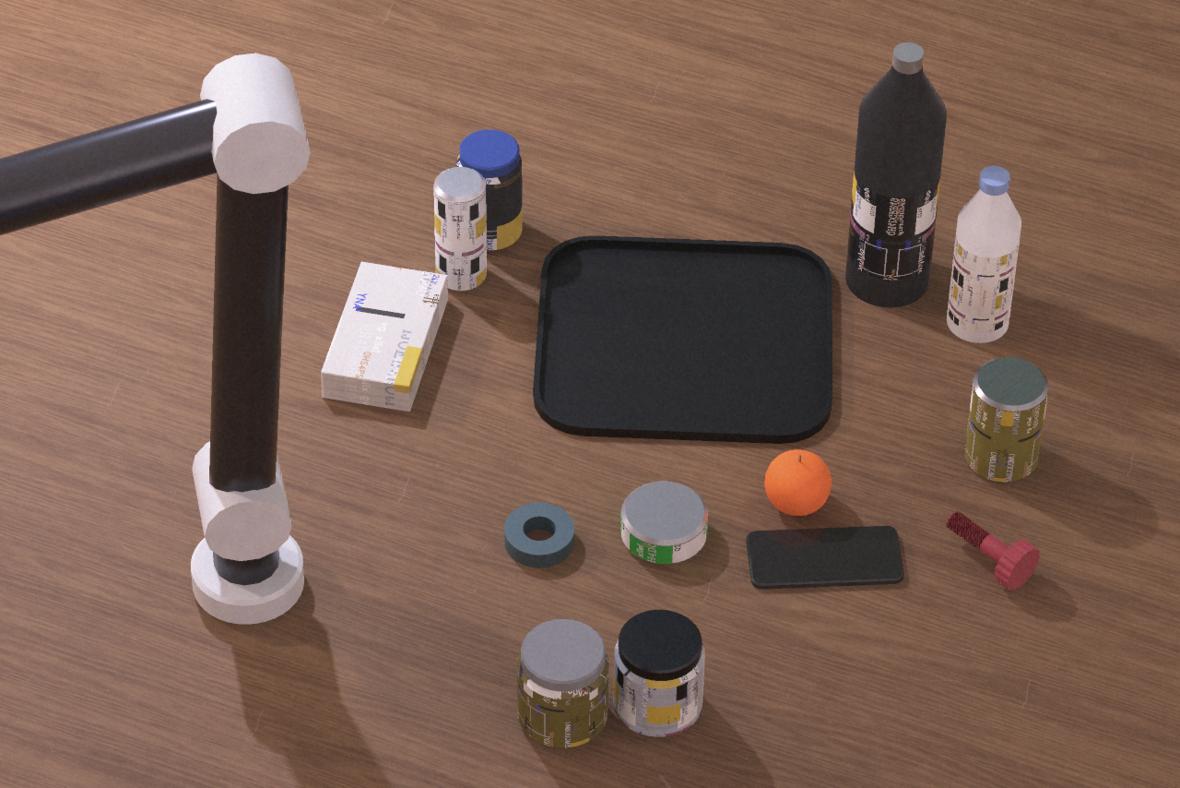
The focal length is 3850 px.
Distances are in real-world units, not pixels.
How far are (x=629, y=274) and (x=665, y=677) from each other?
62.4cm

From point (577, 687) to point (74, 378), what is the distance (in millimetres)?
702

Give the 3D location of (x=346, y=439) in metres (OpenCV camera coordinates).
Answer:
(-0.244, 0.046, 3.855)

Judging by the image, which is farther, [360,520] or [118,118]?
[118,118]

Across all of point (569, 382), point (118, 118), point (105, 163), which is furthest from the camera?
point (118, 118)

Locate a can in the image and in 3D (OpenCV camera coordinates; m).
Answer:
(460, 227), at (-0.132, -0.170, 3.934)

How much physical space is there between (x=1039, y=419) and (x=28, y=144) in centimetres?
115.2

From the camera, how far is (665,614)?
140.69 inches

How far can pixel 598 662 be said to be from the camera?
11.584ft

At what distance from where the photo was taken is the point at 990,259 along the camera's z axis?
3876 millimetres

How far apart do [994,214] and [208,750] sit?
3.130 feet

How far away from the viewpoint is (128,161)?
327.2 cm

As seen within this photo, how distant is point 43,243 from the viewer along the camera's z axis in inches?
159.35

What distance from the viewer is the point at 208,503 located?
359.2 cm

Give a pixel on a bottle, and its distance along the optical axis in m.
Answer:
(896, 185), 3.872 m

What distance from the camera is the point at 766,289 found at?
400.8 centimetres

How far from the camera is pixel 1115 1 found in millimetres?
4342

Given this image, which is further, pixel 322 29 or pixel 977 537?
pixel 322 29

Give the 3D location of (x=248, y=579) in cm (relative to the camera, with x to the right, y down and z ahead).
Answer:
(-32.5, 17.6, 366.7)
